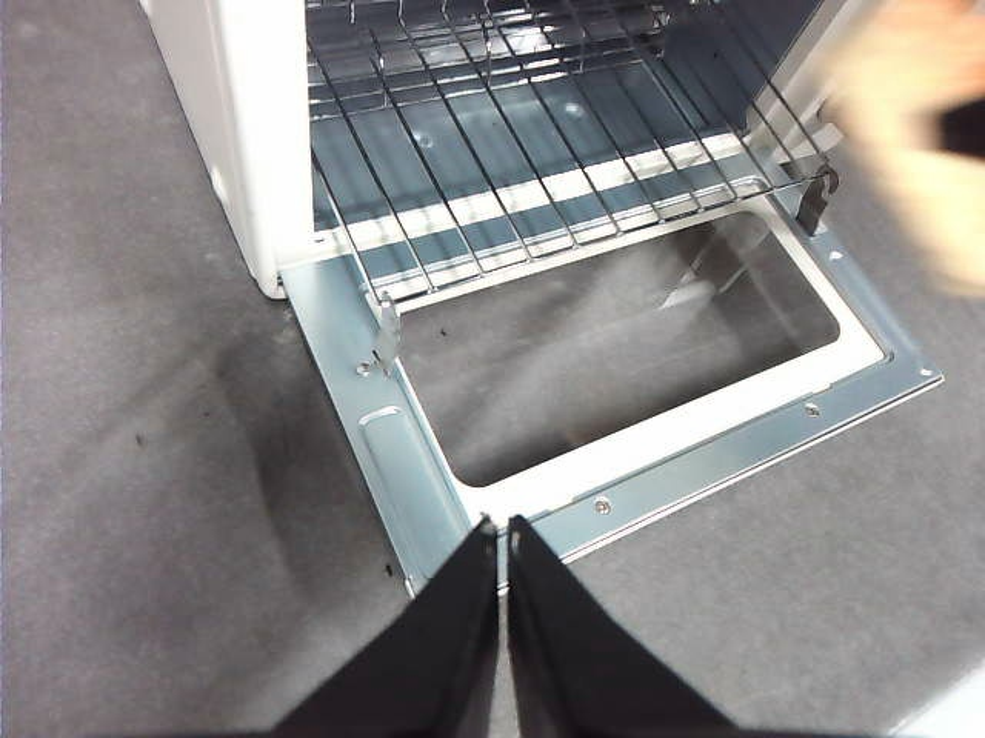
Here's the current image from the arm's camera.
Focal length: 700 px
### How far should you strafe to line up with the rack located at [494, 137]? Use a full sentence.
I need to move sideways to line up with the rack, and the move is 0.6 centimetres to the left.

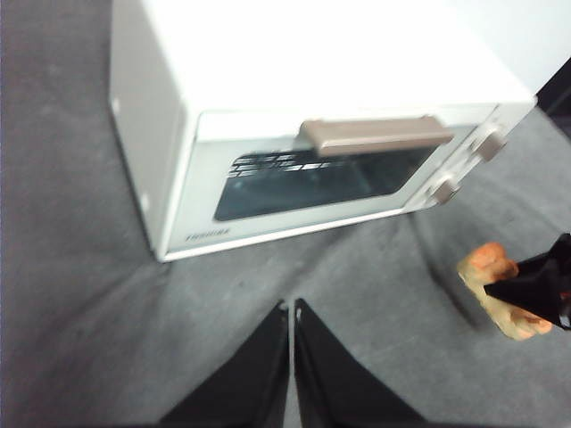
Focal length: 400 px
### How far should you strafe to line up with the handle? Use a full sentence.
I need to move sideways to line up with the handle, and the move is 3.8 centimetres to the right.

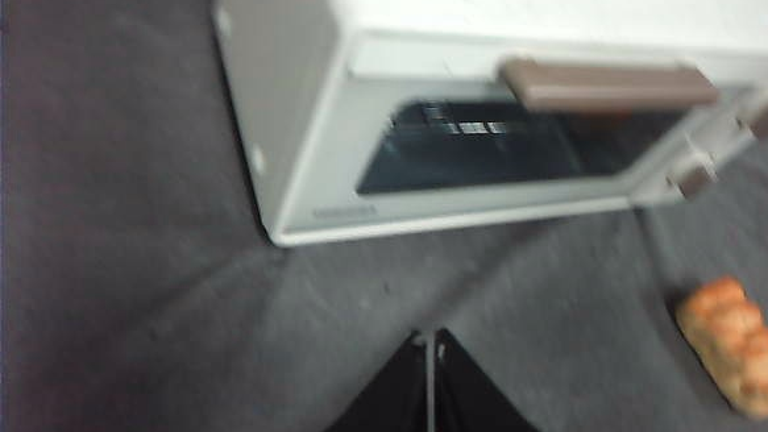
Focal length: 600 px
### How far should you strafe to line up with the bread? Use a full sentence.
I need to move sideways to line up with the bread, and the move is 21.7 centimetres to the right.

